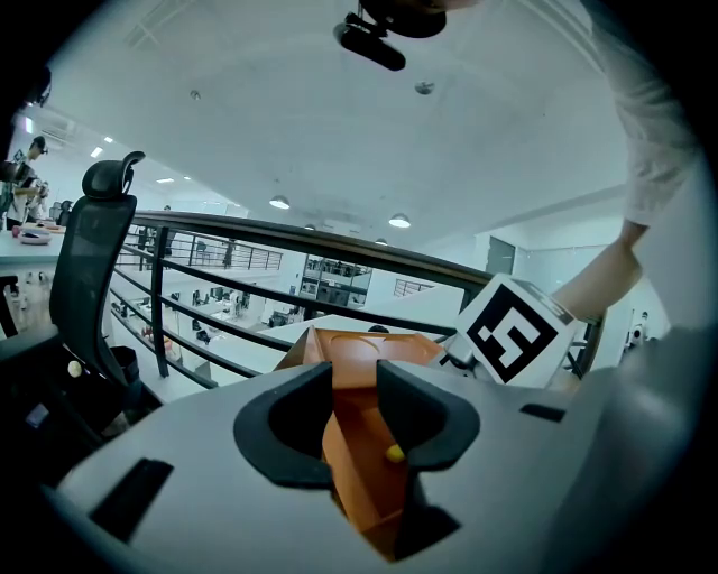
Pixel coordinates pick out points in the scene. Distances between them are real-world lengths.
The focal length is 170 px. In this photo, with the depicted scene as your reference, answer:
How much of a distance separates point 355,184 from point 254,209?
3575 millimetres

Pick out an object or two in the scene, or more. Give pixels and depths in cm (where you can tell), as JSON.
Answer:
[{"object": "dark railing", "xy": [281, 242], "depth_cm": 48.6}, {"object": "black office chair", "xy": [95, 258]}]

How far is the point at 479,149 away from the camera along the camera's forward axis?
1.909 m

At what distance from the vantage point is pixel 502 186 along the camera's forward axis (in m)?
1.740

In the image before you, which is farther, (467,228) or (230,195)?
(230,195)

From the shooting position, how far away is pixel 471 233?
2.675 m

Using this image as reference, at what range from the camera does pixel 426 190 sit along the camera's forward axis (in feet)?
10.893

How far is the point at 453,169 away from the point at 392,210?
2.101 m

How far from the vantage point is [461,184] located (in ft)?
8.629

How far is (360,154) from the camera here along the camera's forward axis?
8.801 ft

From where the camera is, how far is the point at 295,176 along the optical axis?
3492 mm

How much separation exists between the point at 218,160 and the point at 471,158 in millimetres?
4935

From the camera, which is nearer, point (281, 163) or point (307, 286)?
point (281, 163)

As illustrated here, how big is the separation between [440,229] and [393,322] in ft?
12.550

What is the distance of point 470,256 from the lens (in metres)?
3.015

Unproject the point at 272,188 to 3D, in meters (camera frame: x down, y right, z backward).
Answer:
(-2.571, -2.308, -3.978)

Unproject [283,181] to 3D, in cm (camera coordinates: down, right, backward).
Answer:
(-255.6, -183.9, -365.9)
